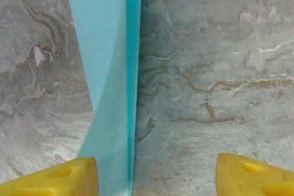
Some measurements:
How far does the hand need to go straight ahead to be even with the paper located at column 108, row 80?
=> I'd say 9.7 cm.
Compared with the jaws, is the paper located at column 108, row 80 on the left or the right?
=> I'm going with left.
